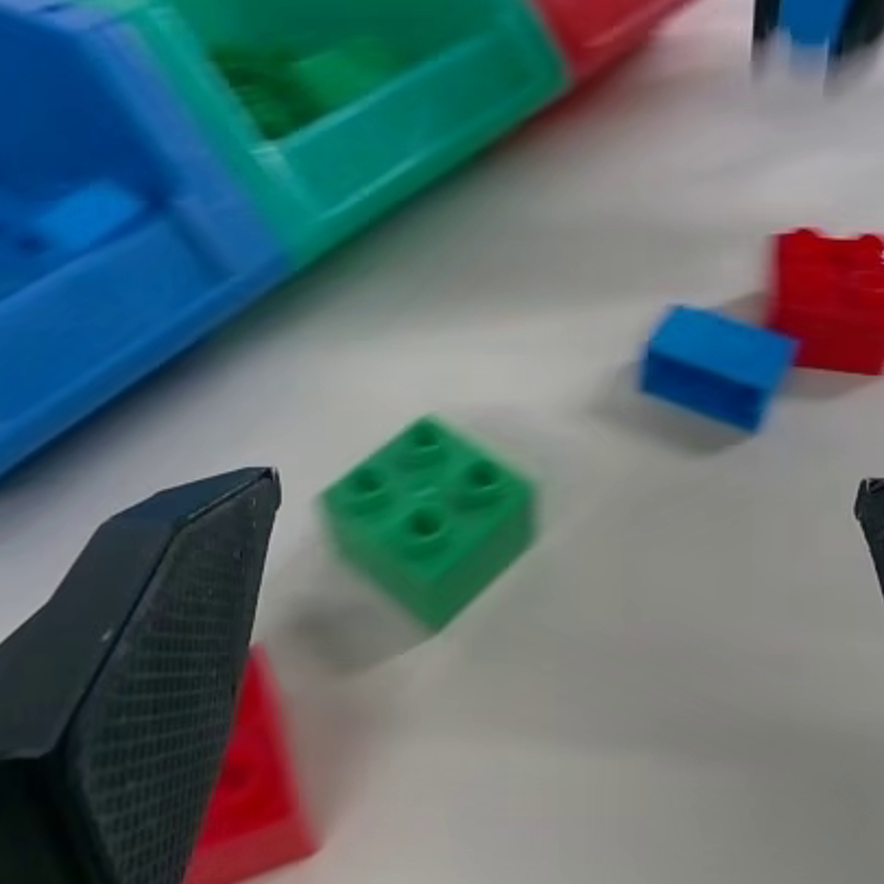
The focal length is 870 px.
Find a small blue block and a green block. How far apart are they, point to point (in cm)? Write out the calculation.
Small blue block: pixel (719, 367), depth: about 20.2 cm
Green block: pixel (428, 516), depth: about 17.2 cm
Gap in the image plane: about 7.3 cm
Depth gap = 20.2 - 17.2 = 3.0 cm
Distance = sqrt(gap in the image plane^2 + depth gap^2) = sqrt(7.3^2 + 3.0^2) = 7.9 cm
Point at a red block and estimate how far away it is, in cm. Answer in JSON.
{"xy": [837, 287], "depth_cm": 21.2}
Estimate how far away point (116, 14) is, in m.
0.19
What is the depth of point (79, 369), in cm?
18.4
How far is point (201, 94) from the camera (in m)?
0.20
